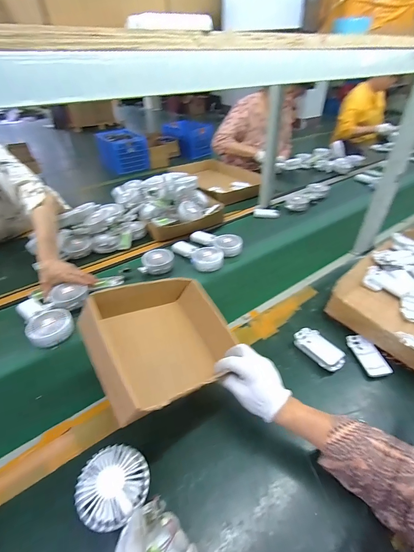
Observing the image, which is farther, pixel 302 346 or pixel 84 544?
pixel 302 346

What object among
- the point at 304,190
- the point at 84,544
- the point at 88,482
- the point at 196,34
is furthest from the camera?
the point at 304,190

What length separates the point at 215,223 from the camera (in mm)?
1067

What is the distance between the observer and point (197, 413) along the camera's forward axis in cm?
49.7

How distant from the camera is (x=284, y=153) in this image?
5.344 feet

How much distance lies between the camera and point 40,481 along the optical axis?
43.8 centimetres

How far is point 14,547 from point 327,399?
529 millimetres

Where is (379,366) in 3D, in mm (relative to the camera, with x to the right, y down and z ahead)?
(343, 181, 555)

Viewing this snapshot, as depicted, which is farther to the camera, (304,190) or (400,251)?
(304,190)

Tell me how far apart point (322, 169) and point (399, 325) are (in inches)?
41.95

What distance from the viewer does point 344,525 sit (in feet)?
1.242

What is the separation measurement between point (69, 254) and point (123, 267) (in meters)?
0.204

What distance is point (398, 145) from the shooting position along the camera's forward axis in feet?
2.336

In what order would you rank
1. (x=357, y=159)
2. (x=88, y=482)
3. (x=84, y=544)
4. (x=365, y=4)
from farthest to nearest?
(x=357, y=159)
(x=365, y=4)
(x=84, y=544)
(x=88, y=482)

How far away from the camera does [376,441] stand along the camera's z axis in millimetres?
366

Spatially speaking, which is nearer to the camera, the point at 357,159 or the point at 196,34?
the point at 196,34

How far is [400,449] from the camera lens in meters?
0.354

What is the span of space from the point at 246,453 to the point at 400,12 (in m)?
0.880

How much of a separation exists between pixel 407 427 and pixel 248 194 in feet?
3.063

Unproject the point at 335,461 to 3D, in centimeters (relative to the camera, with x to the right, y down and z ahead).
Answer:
(17.7, 25.7, 38.4)

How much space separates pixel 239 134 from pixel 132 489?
1.566 m

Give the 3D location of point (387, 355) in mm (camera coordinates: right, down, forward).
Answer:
(378, 165, 582)

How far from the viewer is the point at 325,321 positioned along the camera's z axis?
647 mm
